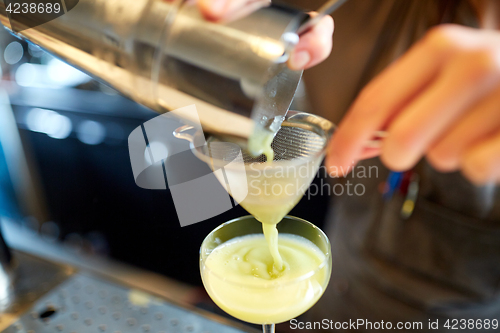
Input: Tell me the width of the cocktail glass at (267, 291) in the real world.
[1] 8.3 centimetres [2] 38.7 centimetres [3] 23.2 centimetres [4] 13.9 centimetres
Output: 1
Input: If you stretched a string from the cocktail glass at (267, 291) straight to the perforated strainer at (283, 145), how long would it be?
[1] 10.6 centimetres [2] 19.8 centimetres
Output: 1
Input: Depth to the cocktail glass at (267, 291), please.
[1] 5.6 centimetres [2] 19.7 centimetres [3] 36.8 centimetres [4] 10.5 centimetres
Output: 3
